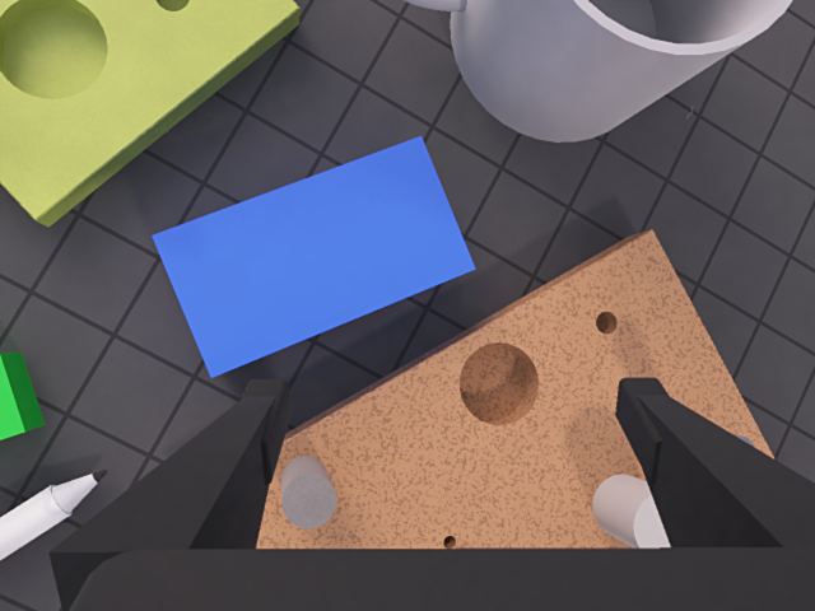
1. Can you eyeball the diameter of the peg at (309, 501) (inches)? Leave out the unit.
0.6
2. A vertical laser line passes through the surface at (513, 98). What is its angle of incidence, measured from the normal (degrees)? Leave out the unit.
90
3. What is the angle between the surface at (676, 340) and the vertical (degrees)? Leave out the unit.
90
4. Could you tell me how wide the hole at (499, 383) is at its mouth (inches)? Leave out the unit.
1.1
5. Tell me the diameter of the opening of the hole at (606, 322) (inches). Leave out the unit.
0.3
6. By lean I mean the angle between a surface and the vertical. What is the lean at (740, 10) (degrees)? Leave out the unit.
0
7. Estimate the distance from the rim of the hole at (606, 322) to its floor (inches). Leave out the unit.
0.3
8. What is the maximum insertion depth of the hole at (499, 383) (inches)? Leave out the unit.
0.5
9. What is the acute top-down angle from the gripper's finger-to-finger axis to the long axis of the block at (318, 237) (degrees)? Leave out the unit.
22
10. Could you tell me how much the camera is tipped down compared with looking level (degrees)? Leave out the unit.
79
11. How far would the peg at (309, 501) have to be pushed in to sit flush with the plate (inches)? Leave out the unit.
1.4
